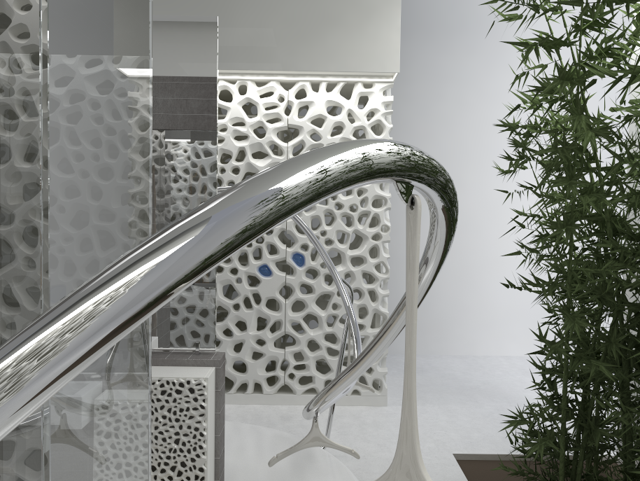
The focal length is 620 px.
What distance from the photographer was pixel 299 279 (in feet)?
19.6

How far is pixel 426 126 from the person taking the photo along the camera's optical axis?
26.8ft

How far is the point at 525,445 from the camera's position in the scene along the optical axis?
134 inches

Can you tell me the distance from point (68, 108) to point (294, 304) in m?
5.35

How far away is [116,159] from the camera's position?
1693mm

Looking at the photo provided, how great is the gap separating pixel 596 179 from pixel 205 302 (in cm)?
635

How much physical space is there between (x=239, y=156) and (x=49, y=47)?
5.82 metres

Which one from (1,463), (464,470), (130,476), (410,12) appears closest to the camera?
(1,463)

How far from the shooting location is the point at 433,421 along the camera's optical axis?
5.60m

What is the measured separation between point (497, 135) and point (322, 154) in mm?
7927

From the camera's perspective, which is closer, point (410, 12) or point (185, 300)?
point (185, 300)

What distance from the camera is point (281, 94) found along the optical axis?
5.90 m

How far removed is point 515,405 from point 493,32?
4786 mm

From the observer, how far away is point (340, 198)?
5.93 metres

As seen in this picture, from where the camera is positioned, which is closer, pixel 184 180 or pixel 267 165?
pixel 184 180

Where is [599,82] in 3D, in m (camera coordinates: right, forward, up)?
(3.66, 8.15, 2.07)

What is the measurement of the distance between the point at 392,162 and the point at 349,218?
627 cm

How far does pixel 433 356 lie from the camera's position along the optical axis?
27.0 feet

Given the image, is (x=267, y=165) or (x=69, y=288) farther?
(x=267, y=165)

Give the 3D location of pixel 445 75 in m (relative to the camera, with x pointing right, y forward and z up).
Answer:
(1.64, 8.13, 2.15)

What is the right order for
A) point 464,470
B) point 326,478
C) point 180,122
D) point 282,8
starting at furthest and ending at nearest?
1. point 282,8
2. point 464,470
3. point 326,478
4. point 180,122

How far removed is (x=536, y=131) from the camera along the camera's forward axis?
3.83 metres

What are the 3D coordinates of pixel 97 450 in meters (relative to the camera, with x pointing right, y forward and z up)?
(-0.57, 1.58, -0.53)
